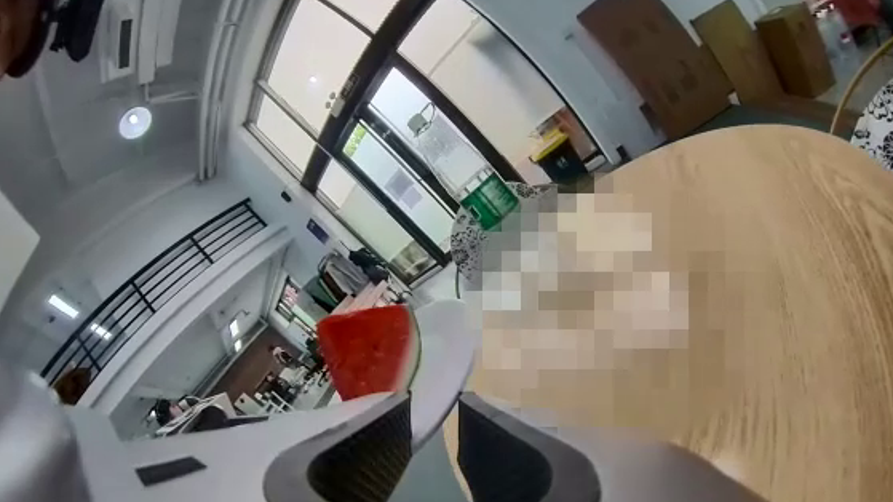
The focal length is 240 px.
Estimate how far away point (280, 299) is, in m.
5.391
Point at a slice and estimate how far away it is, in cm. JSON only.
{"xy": [368, 347], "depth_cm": 14.5}
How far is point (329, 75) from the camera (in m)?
2.401
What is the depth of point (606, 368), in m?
0.151
